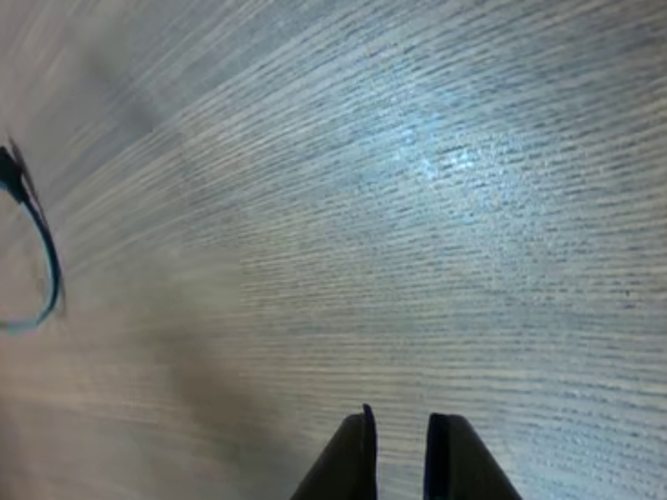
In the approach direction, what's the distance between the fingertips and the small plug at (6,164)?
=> 33 cm
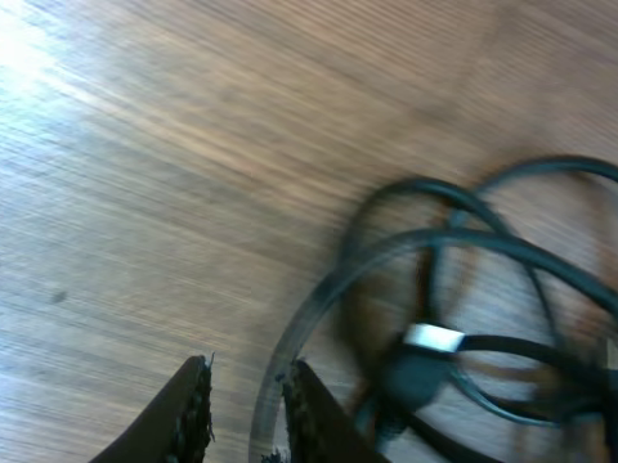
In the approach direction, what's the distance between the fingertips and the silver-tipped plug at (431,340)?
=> 6 cm
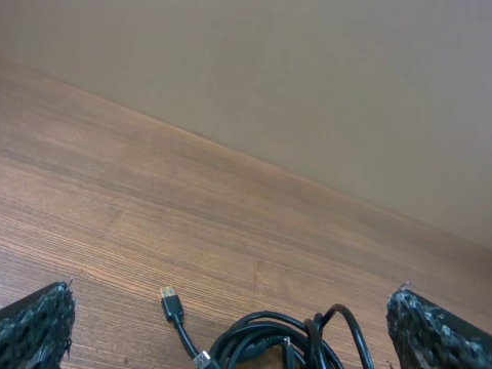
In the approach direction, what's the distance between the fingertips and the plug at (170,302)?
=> 14 cm
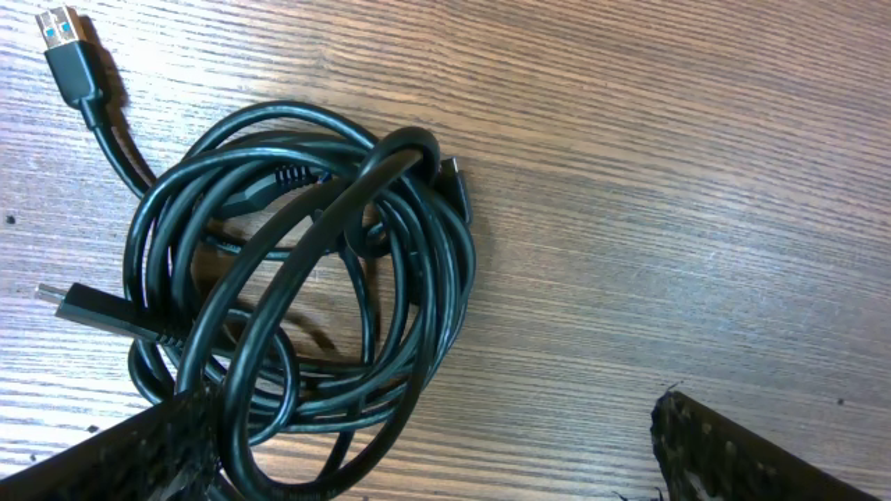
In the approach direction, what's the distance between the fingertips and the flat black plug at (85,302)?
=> 5 cm
